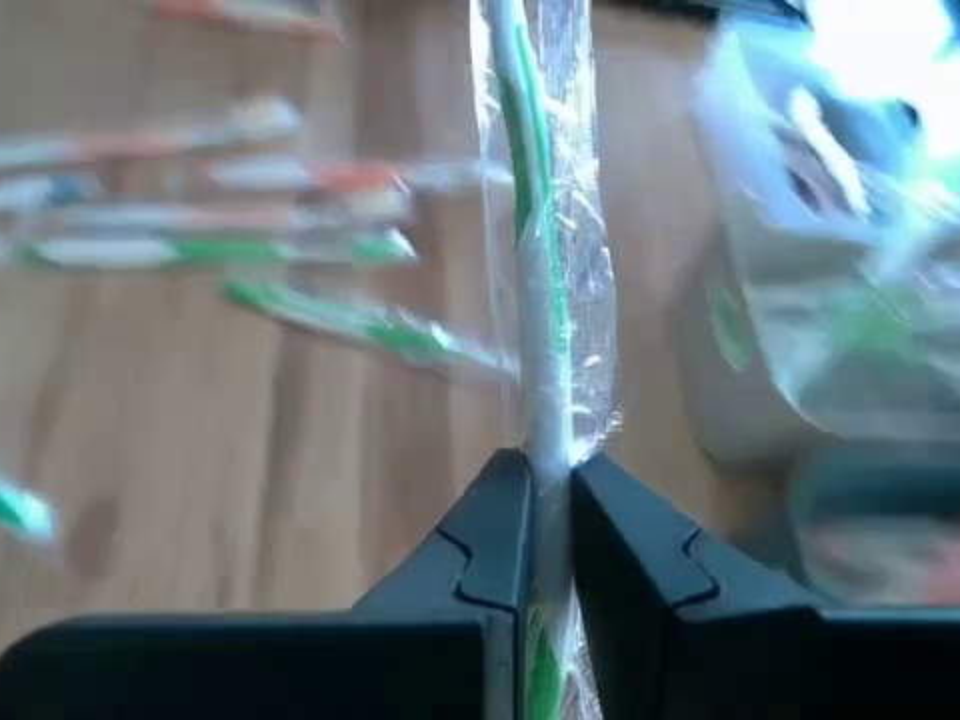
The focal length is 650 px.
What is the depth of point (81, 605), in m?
0.251
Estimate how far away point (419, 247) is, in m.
0.374
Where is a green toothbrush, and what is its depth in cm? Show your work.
Pixel: (207, 249)
Endpoints: (18, 253), (410, 247)
Apparent size = sqrt((410 - 18)^2 + (253 - 247)^2) = 392 px
Physical size ≈ 19.3 cm
Distance from the camera = focal length * physical size / apparent size = 650 * 19.3 / 392 = 32.0 cm
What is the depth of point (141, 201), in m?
0.340
